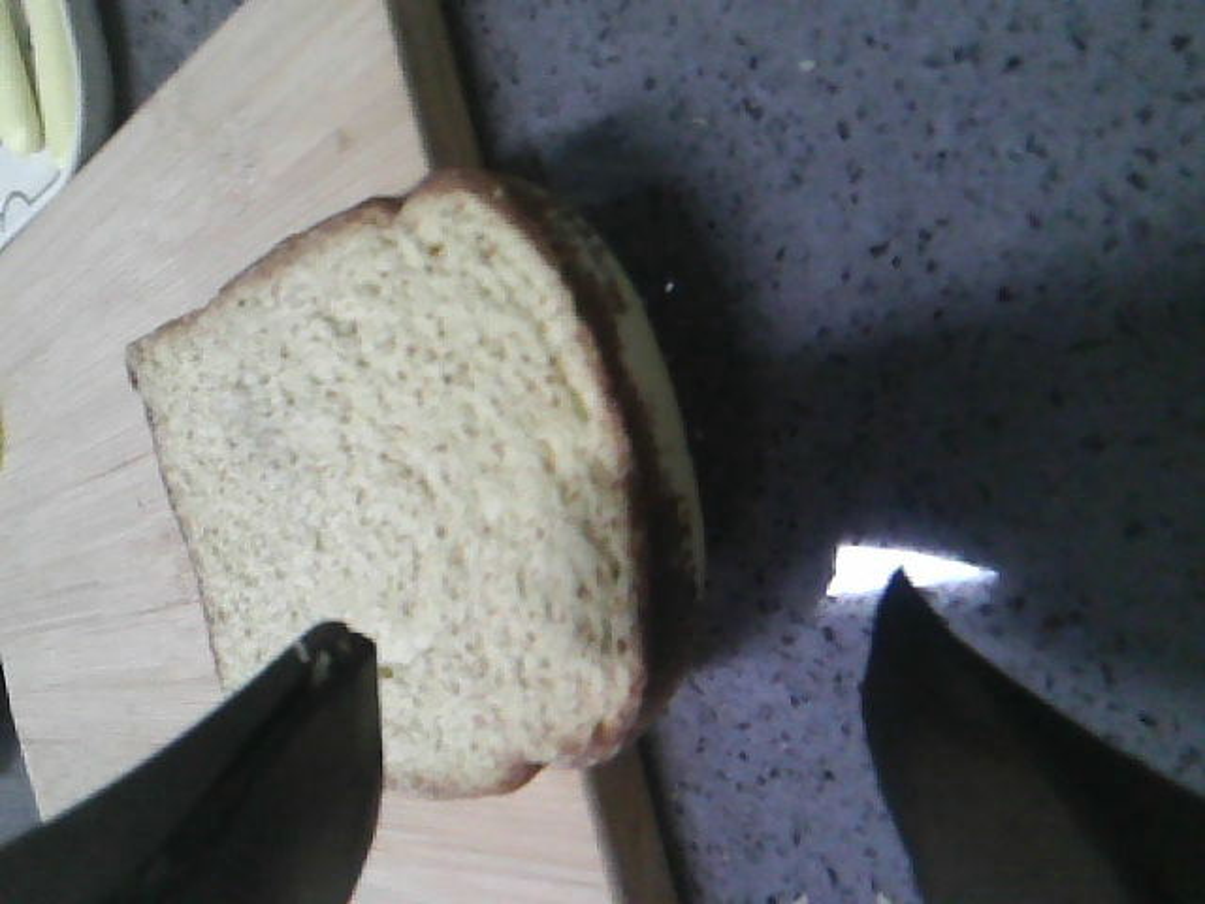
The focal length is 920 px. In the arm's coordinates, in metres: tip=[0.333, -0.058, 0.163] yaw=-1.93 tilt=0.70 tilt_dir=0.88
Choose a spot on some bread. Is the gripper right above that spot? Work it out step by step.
Bread: pixel (405, 471)
Where the gripper would land: (825, 571)
Gap right in the image ≈ -0.068 m
Gap up in the image ≈ 0.016 m
Image right, in the arm's axes = (cos(yaw), sin(yaw)) = (cos(-1.93), sin(-1.93)) = (-0.352, -0.936)
Image up, in the arm's axes = (-sin(yaw), cos(yaw)) = (0.936, -0.352)
Move = gap right × image right + gap up × image up = -0.068 × (-0.352, -0.936) + 0.016 × (0.936, -0.352) = (0.039, 0.058) m
Goal = tip + move = (0.333, -0.058) + (0.039, 0.058) = (0.372, 0.000) m
Length of the move = √(0.039² + 0.058²) = 0.070 m
Lined up (within 0.02 m)? 0.070 ≥ 0.02, so no
